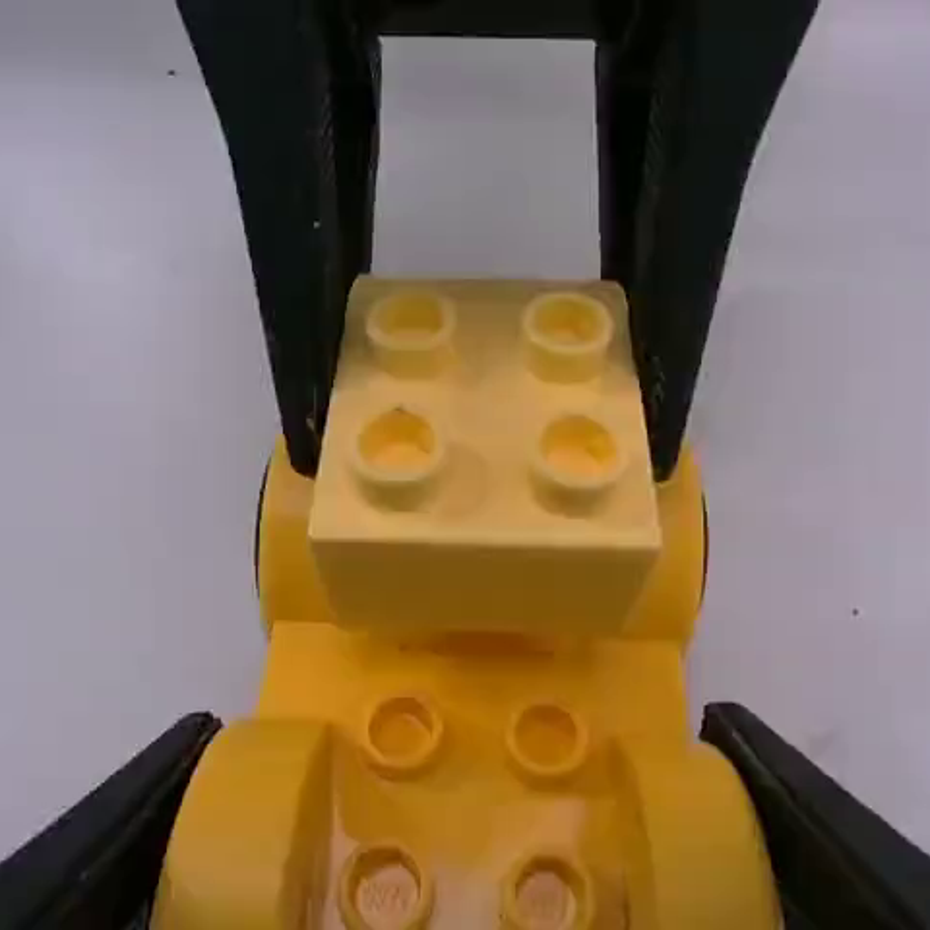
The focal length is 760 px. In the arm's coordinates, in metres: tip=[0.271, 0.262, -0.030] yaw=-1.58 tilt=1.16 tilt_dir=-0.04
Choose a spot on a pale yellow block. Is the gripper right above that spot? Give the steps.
Pale yellow block: pixel (487, 448)
Spot straight below the gripper: (469, 752)
Offset right in the image ≈ 0.000 m
Offset up in the image ≈ 0.015 m
Image right, in the arm's axes = (cos(yaw), sin(yaw)) = (cos(-1.58), sin(-1.58)) = (-0.009, -1.000)
Image up, in the arm's axes = (-sin(yaw), cos(yaw)) = (1.000, -0.009)
Move = offset right · image right + offset up · image up = 0.000 · (-0.009, -1.000) + 0.015 · (1.000, -0.009) = (0.015, 0.000) m
New position = tip + move = (0.271, 0.262) + (0.015, 0.000) = (0.286, 0.262) m
Length of the move = √(0.015² + 0.000²) = 0.015 m
Lined up (within 0.02 m)? 0.015 < 0.02, so yes
